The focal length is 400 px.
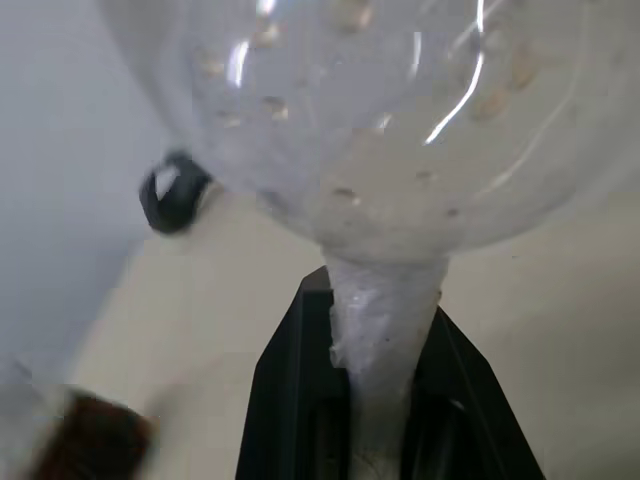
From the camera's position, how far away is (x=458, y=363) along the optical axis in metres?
0.064

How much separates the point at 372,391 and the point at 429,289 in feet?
0.061

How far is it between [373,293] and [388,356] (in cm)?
1.0

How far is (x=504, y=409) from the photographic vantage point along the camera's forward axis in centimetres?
6.1

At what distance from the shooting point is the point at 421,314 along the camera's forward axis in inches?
2.13

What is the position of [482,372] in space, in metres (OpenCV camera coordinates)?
(0.027, 0.022, 0.065)

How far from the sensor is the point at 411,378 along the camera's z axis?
0.061m

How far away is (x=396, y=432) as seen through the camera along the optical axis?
0.061 metres

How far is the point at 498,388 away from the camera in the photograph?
0.063 m

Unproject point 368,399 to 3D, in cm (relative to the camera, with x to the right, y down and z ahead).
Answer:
(0.8, 2.4, 6.0)

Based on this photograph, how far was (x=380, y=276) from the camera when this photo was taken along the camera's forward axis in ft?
0.171

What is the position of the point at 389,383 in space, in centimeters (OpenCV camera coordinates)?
(1.1, 2.1, 5.9)

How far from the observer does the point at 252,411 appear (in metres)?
0.057

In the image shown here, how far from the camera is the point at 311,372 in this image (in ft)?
0.193
